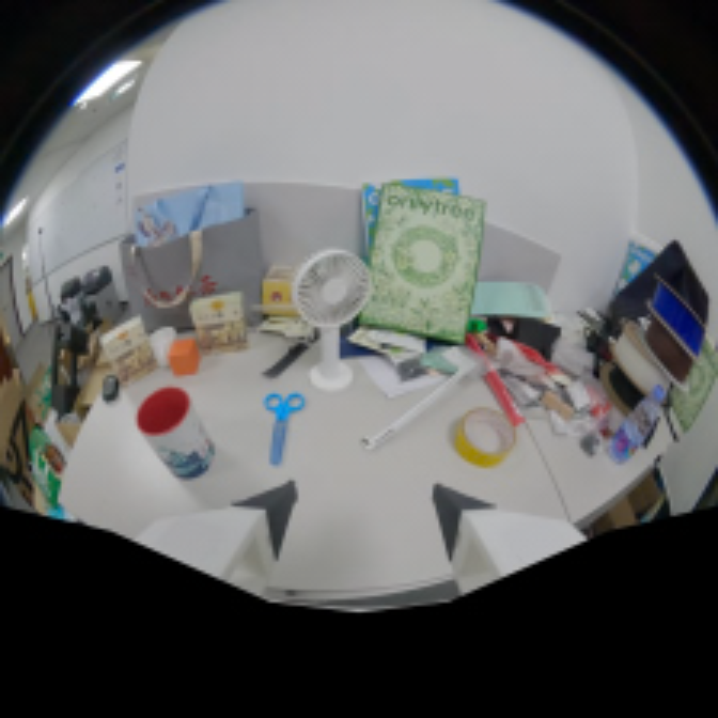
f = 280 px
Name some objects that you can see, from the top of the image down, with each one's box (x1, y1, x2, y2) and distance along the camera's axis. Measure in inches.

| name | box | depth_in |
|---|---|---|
| light blue bag | [135, 183, 244, 247] | 16.7 |
| gray paper bag | [119, 208, 269, 333] | 16.7 |
| white handheld fan | [292, 250, 372, 391] | 13.7 |
| beige small box | [263, 266, 298, 317] | 20.7 |
| beige small box | [189, 292, 247, 356] | 18.0 |
| beige small box | [99, 317, 157, 385] | 14.7 |
| red marker | [465, 333, 526, 426] | 17.8 |
| orange cube | [167, 337, 199, 375] | 16.5 |
| white stick | [362, 362, 478, 452] | 14.1 |
| red and white mug | [138, 388, 215, 478] | 12.1 |
| blue scissors | [263, 394, 305, 465] | 15.5 |
| yellow tape roll | [455, 407, 516, 468] | 14.4 |

